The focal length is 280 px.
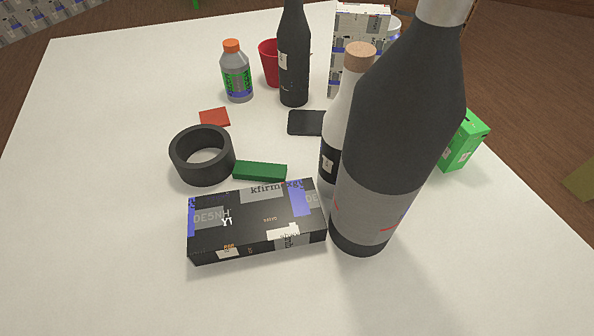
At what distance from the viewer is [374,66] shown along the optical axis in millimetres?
214

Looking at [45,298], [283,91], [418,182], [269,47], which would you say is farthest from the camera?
[269,47]

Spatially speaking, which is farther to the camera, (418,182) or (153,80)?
(153,80)

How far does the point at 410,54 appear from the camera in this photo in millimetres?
184

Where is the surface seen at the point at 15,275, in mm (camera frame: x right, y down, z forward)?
(-366, 140, 365)

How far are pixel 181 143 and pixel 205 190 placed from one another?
89mm

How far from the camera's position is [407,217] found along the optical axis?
420 mm

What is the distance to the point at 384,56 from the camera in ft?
0.669

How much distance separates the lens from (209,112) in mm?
556

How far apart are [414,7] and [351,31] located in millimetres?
1979

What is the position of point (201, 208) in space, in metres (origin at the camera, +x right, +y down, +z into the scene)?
(-0.131, 0.055, 0.386)

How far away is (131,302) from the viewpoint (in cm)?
34.6

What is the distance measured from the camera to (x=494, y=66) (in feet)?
6.802

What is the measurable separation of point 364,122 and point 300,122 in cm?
32.5

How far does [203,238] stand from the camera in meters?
0.358

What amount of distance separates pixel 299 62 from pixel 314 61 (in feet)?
0.668

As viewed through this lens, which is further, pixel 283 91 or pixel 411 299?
pixel 283 91

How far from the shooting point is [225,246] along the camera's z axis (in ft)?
1.155

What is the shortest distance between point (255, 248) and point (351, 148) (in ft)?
0.649

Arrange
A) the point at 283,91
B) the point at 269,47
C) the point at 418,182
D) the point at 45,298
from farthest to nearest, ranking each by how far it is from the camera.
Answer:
the point at 269,47, the point at 283,91, the point at 45,298, the point at 418,182

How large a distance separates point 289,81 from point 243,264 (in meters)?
0.334

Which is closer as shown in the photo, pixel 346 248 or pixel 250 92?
pixel 346 248

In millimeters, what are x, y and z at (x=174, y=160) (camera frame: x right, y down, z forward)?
(-185, -11, 424)
